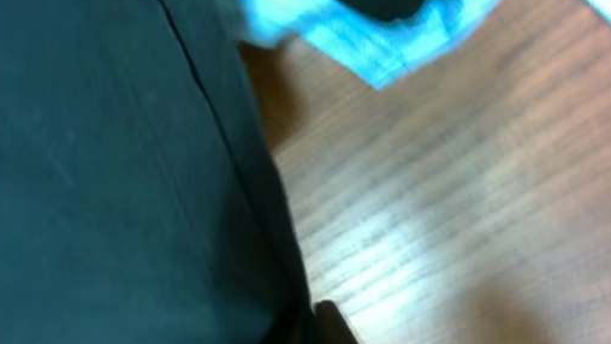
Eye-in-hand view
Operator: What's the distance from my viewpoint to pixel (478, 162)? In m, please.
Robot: about 0.159 m
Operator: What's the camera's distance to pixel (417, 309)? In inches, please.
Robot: about 7.4 in
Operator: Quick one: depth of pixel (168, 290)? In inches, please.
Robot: about 7.5 in
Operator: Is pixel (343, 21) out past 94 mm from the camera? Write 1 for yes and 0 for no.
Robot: 1
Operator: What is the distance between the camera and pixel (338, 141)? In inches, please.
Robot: about 6.3 in
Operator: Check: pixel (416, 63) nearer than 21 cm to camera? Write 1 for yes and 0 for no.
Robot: 1
